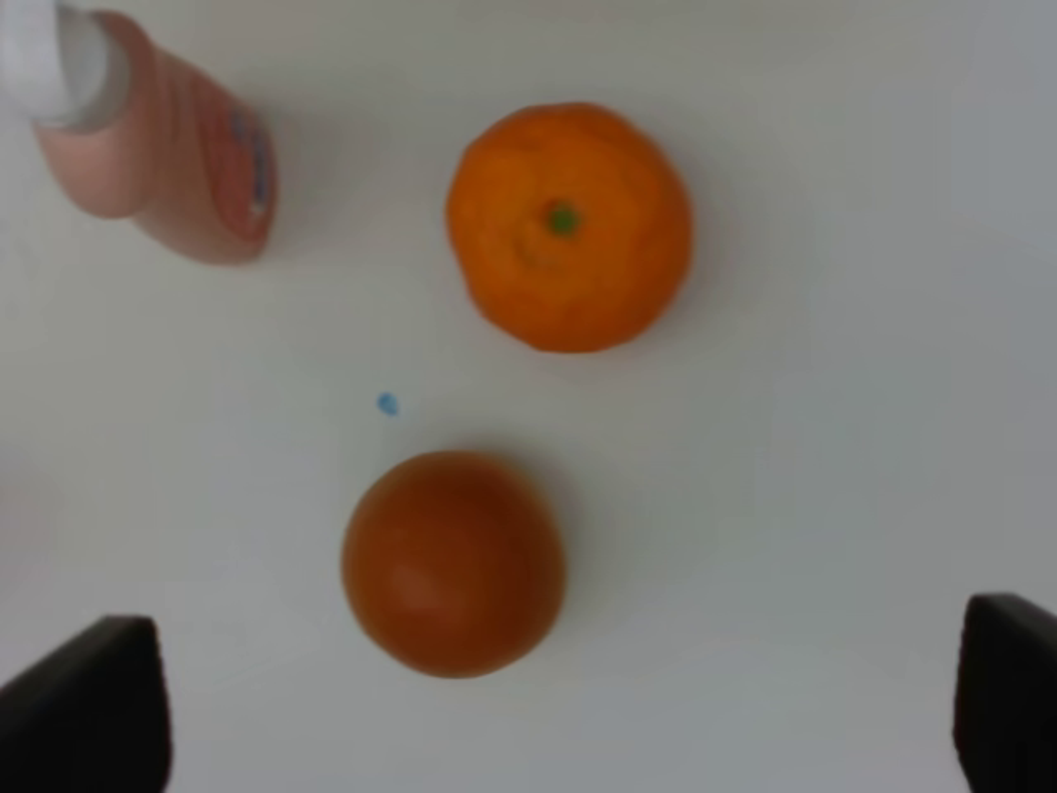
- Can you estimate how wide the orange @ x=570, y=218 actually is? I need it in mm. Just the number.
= 71
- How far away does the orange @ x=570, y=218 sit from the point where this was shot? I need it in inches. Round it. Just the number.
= 11
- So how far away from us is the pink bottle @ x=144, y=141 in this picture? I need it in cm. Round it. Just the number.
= 25
